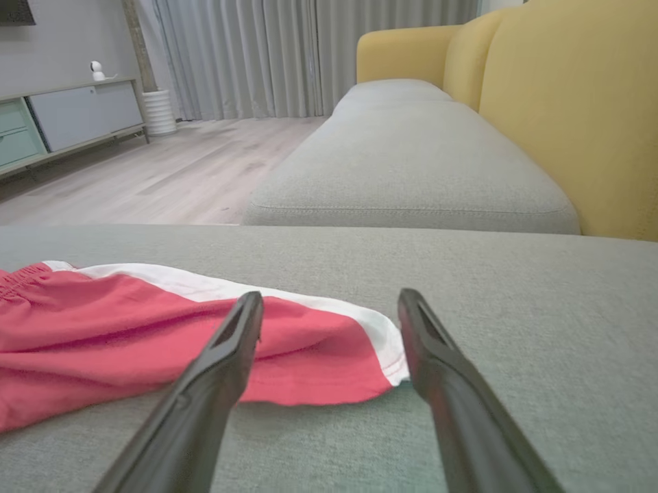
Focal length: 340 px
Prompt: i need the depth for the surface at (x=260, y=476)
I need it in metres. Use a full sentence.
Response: In camera coordinates, the surface at (x=260, y=476) has a depth of 0.144 metres.

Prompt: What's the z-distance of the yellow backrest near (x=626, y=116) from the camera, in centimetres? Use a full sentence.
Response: The range from the camera to the yellow backrest near (x=626, y=116) is 46.7 centimetres.

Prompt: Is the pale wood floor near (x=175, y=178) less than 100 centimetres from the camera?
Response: Nope

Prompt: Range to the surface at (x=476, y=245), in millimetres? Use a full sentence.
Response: Seen from the camera, the surface at (x=476, y=245) lies at a depth of 336 millimetres.

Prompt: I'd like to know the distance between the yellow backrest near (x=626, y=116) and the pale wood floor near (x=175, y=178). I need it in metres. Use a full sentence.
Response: Measured in 3D, the distance from the yellow backrest near (x=626, y=116) to the pale wood floor near (x=175, y=178) is 1.962 metres.

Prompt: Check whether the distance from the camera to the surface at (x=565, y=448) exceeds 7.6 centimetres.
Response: Yep

